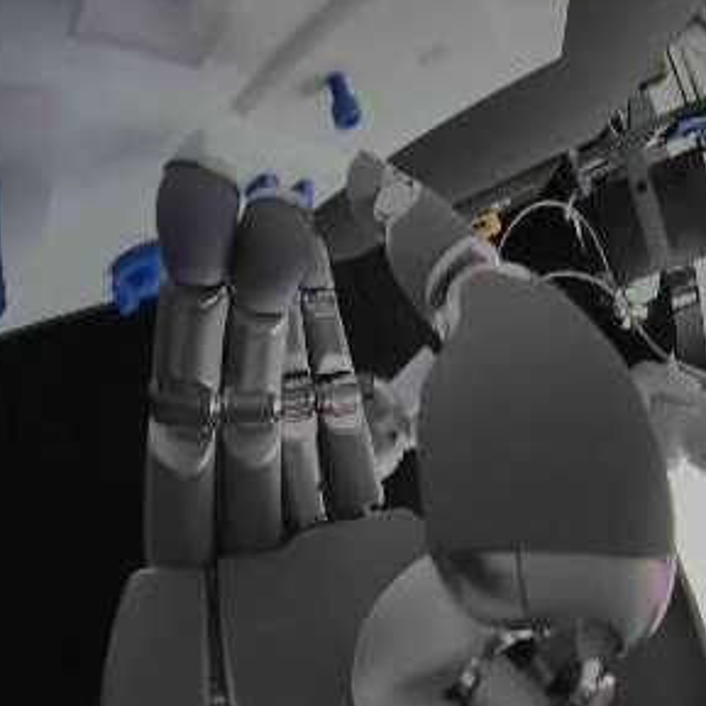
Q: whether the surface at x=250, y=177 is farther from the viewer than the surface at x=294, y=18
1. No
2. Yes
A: 2
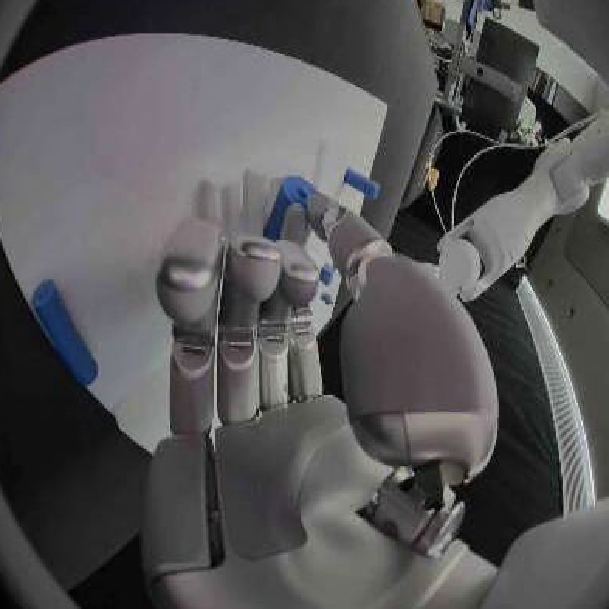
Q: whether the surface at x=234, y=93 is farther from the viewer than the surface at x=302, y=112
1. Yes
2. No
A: 2
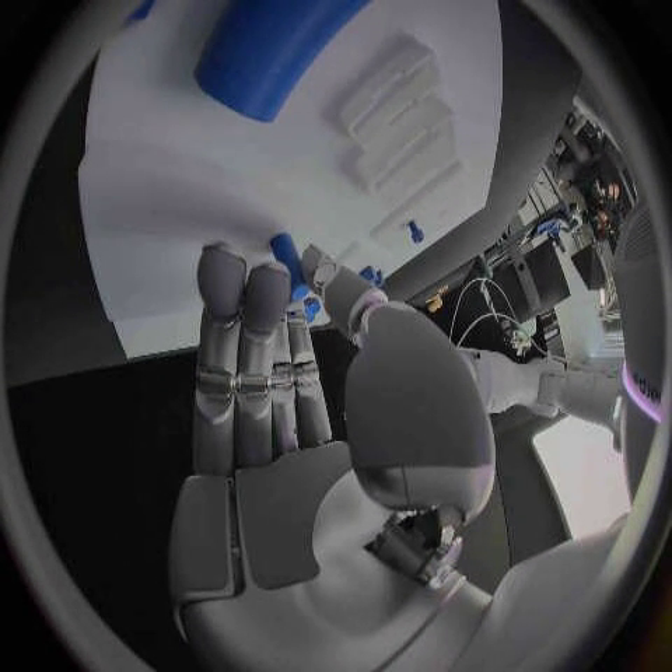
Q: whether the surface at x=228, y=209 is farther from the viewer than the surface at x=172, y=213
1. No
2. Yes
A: 2
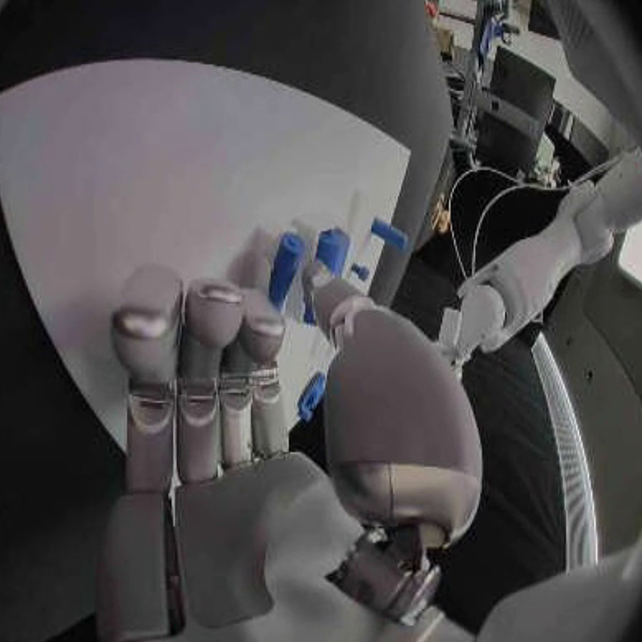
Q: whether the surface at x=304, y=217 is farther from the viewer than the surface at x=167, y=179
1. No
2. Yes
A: 2
